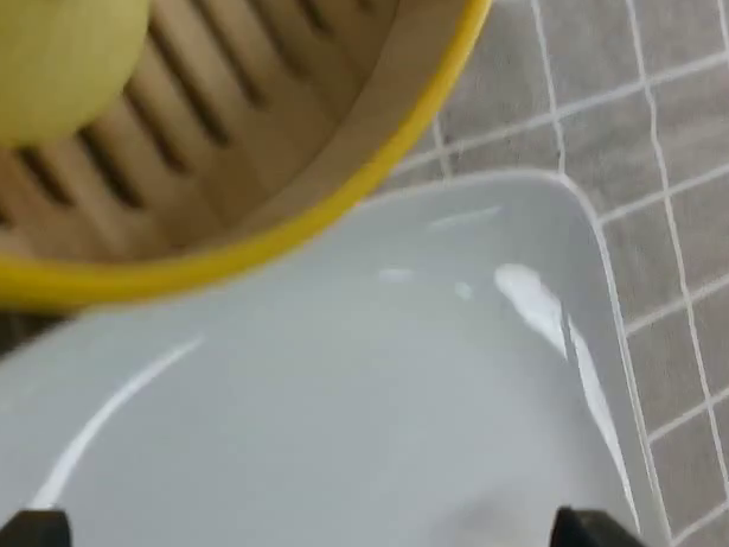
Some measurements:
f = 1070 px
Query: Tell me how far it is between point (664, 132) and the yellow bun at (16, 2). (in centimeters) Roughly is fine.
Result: 29 cm
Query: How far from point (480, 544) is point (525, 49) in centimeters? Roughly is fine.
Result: 17 cm
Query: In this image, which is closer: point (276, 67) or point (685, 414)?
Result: Point (276, 67)
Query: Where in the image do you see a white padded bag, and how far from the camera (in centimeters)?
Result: The camera can't see the white padded bag from here.
